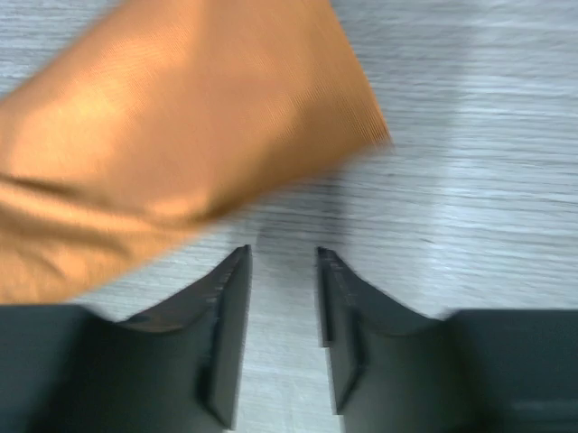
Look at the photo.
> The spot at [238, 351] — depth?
0.120 meters
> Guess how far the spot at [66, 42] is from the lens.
0.148 meters
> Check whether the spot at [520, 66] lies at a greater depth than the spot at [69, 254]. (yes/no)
no
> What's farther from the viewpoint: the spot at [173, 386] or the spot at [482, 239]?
the spot at [482, 239]
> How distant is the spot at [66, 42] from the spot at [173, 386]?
0.154 meters
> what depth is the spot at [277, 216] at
0.155 meters
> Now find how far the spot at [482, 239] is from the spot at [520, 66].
0.067 meters
